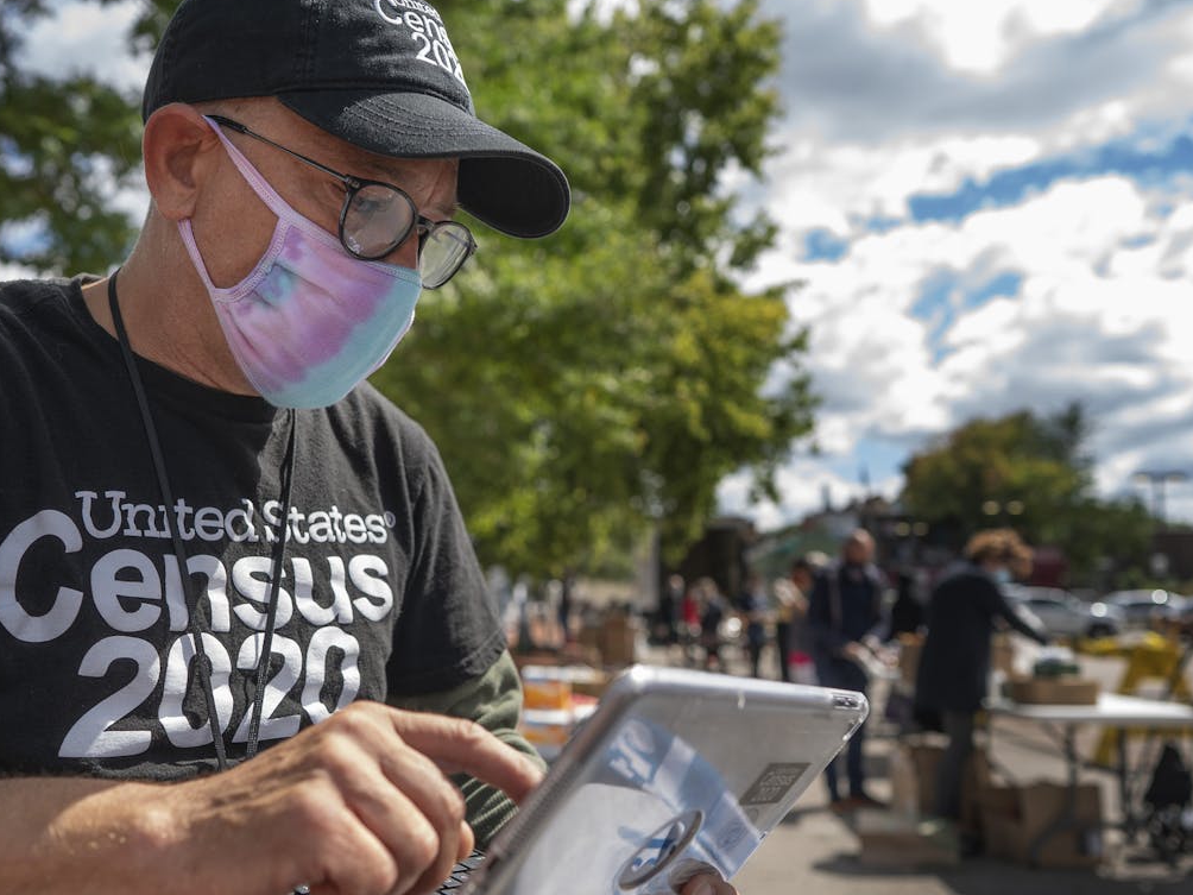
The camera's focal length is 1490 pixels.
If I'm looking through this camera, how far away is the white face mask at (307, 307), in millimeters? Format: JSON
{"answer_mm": 948}
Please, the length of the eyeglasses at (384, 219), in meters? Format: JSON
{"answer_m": 0.186}
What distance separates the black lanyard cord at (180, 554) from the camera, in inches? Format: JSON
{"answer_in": 34.2}
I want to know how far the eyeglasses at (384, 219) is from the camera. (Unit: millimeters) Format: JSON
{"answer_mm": 928}
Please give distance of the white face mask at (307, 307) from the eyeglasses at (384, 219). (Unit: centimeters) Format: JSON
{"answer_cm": 7.6}
